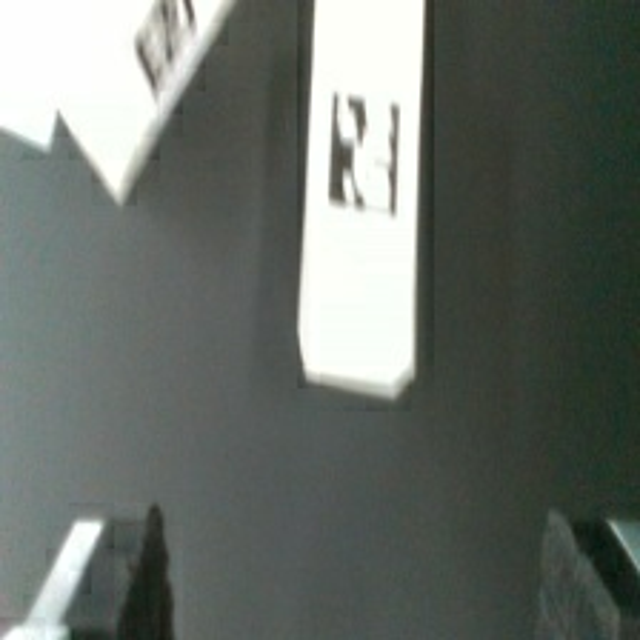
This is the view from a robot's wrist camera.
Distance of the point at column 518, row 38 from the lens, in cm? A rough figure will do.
17
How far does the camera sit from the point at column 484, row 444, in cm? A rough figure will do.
15
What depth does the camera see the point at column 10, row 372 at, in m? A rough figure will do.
0.15
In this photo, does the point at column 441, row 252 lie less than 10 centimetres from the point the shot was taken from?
no
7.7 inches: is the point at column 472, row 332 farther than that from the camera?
no
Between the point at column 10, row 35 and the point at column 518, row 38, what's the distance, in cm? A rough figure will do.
18
